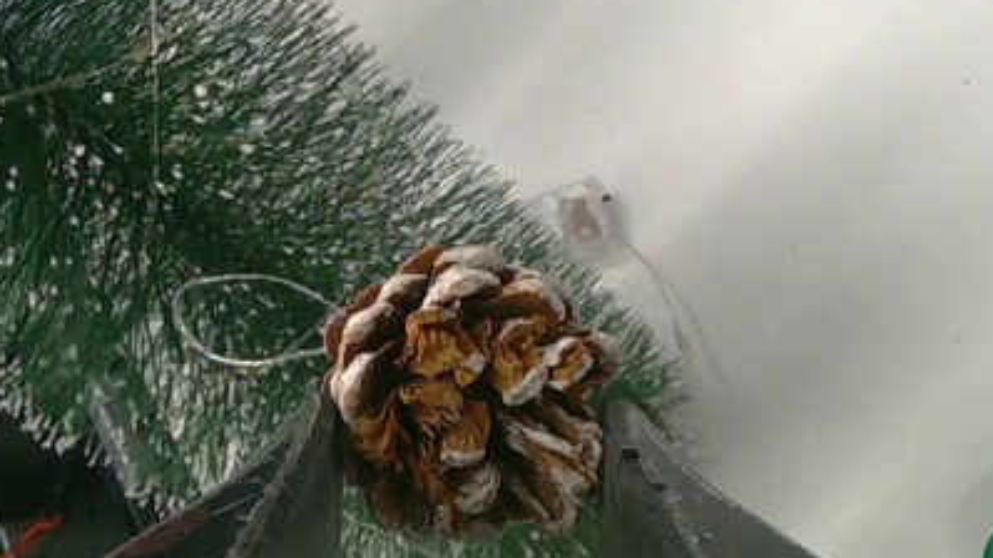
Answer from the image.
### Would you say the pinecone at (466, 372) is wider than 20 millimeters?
Yes.

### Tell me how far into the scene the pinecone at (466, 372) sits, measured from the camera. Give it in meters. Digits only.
0.128

